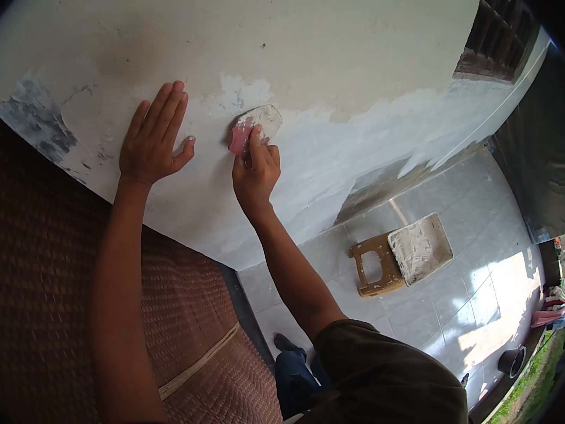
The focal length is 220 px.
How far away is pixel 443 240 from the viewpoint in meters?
0.975

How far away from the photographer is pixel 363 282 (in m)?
1.210

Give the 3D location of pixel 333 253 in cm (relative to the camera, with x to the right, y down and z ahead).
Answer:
(34.8, 27.8, 142.6)

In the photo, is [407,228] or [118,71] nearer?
[118,71]

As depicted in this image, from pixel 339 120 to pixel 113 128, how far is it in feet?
1.410

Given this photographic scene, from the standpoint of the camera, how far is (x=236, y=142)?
1.101 feet

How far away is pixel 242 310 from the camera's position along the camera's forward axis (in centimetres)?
128.4

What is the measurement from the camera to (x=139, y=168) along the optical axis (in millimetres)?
265

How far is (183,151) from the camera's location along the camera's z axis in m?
0.301

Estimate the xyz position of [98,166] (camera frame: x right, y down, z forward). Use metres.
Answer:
(-0.290, -0.075, 0.245)

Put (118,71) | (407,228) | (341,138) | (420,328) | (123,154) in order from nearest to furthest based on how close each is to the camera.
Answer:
(118,71) → (123,154) → (341,138) → (407,228) → (420,328)

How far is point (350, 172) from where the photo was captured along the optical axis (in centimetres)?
73.5

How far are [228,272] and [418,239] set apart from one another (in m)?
1.211

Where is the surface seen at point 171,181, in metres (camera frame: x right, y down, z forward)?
(-0.216, -0.060, 0.381)

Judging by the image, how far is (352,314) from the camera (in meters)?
1.256

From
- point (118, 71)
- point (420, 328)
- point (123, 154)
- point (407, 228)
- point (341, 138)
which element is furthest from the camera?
point (420, 328)

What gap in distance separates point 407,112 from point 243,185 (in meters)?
0.509

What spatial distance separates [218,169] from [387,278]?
0.953 m

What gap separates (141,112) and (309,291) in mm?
379

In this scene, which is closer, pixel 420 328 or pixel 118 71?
pixel 118 71

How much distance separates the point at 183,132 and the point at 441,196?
207.2cm

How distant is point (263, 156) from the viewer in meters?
0.343

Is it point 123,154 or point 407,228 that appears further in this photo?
point 407,228
